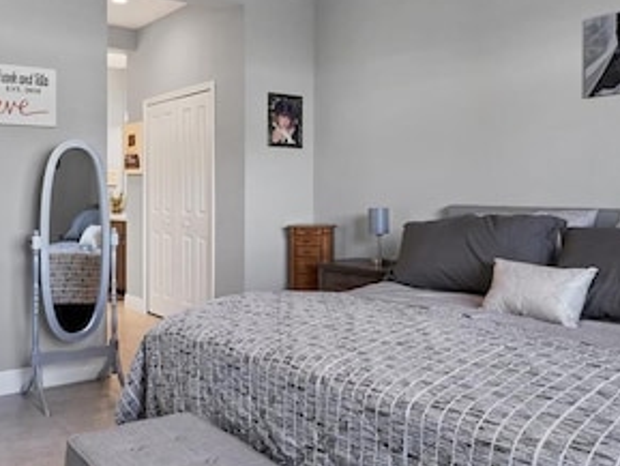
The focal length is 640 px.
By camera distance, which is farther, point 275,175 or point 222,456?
point 275,175

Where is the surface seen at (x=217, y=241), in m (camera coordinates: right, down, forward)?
(-0.76, 0.06, 5.07)

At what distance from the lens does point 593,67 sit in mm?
3397

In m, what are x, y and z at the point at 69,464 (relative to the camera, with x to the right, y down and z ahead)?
(-0.71, 0.68, 1.84)

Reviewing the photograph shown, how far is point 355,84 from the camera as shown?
4702mm

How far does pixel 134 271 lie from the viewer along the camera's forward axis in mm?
6268

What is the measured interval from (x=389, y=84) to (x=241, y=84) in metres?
1.09

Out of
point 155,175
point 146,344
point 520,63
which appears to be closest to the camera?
point 146,344

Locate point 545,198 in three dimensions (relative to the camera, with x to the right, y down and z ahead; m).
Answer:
(1.26, -0.19, 3.63)

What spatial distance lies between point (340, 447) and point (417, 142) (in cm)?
289

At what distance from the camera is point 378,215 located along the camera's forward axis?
167 inches

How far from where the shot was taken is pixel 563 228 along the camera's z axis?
326 cm

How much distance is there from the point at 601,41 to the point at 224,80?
8.68ft

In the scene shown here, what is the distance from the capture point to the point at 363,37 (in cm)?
463

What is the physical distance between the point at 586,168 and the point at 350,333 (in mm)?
1931

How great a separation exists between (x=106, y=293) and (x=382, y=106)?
226 cm

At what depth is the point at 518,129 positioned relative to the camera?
12.3 feet

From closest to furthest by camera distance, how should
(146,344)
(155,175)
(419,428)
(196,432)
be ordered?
(419,428), (196,432), (146,344), (155,175)

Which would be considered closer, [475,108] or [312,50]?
[475,108]

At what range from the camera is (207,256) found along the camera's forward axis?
5.21 metres

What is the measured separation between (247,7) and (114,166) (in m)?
2.45

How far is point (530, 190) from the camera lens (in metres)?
3.70

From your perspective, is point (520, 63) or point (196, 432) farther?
point (520, 63)
